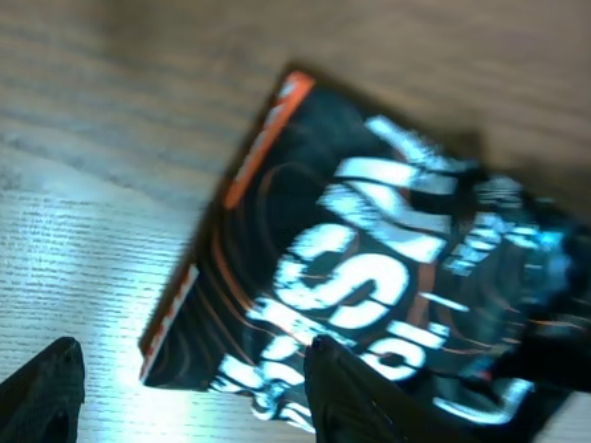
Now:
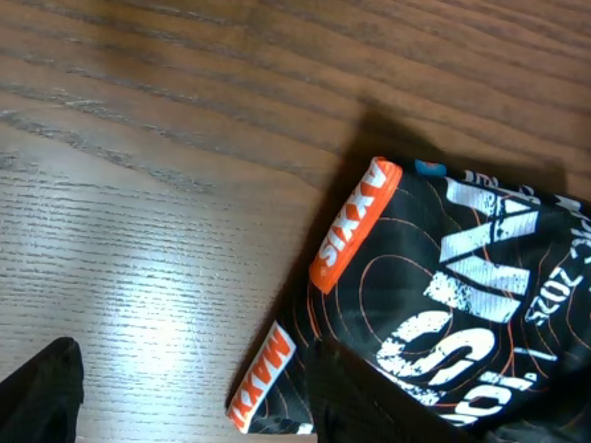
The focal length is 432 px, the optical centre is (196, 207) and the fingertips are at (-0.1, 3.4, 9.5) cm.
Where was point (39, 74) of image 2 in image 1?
[45, 103]
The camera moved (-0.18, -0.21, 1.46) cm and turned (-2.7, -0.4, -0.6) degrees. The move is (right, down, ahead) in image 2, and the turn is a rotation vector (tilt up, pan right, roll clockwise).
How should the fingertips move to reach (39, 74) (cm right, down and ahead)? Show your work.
Match in image 1: (45, 103)
Lens distortion: small
Without the rotation = (45, 103) rotated by (2.7, 0.4, 0.6) degrees = (48, 80)
Disparity in x = 48 - 39 = 9 px, too small to triangulate
Depth by eye: about 16.3 cm
Right of the camera = (x - centre x) * depth / focal length = (39 - 196) * 16.3 / 432 = -5.9 cm
Down from the camera = (y - centre y) * depth / focal length = (74 - 207) * 16.3 / 432 = -5.0 cm
From the fingertips = (right, down, depth) - fingertips = (-5.9, -5.0, 16.3) - (-0.1, 3.4, 9.5) = (-5.8, -8.4, 6.8) cm
Between the fingers? no
